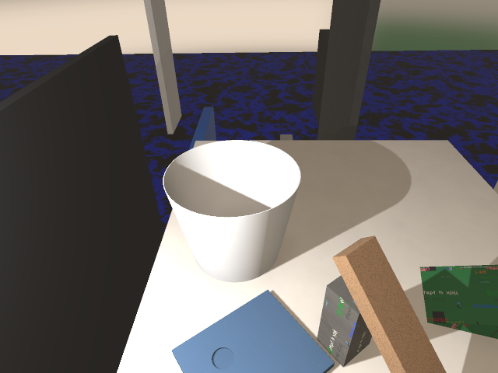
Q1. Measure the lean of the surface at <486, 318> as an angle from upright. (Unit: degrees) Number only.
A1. 69

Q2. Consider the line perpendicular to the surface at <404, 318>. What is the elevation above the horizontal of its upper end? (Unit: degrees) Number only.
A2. 47

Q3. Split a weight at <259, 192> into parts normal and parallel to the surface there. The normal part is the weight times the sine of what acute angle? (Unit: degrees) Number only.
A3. 10

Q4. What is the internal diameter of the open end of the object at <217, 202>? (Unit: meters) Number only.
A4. 0.210

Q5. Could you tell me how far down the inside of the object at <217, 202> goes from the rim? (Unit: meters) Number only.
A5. 0.163

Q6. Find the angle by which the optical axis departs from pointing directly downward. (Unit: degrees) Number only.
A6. 54

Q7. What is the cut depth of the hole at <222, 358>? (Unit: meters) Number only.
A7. 0.003

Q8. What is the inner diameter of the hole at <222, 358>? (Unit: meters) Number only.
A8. 0.030

